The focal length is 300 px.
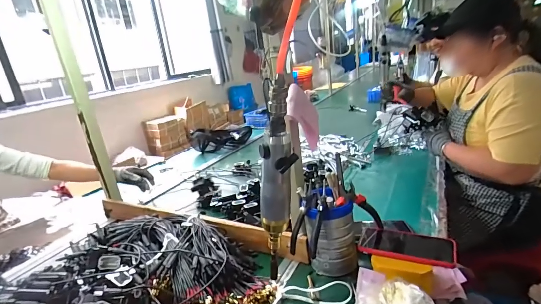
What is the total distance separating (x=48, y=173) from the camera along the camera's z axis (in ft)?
3.627

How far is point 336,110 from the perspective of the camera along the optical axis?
237.3cm

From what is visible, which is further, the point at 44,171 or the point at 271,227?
the point at 44,171

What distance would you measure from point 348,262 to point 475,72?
81.1cm

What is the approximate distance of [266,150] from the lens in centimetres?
36.9

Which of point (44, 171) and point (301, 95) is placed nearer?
point (301, 95)

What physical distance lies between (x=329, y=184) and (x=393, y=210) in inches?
12.53

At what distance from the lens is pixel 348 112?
2.274 metres

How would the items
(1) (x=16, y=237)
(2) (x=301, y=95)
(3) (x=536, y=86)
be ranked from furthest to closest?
(1) (x=16, y=237)
(3) (x=536, y=86)
(2) (x=301, y=95)

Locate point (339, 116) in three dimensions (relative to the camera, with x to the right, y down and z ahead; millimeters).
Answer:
(542, -274, 2356)

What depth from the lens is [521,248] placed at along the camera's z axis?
1.020m

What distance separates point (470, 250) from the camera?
107.3 centimetres

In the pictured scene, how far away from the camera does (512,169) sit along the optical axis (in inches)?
31.79

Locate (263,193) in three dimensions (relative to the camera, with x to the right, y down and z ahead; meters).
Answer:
(-0.009, 0.055, 0.397)

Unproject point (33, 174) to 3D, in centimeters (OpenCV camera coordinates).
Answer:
(-85.9, 8.2, 109.0)

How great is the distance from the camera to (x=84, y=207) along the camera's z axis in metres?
1.075

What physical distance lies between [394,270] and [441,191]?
1.607 ft

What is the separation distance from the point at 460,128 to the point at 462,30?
12.75 inches

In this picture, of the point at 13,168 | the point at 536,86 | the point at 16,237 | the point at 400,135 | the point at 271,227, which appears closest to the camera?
the point at 271,227

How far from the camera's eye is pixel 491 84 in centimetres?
97.2

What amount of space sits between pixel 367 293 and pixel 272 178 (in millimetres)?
281

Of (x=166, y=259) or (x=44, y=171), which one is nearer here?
(x=166, y=259)

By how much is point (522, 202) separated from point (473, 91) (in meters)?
0.414
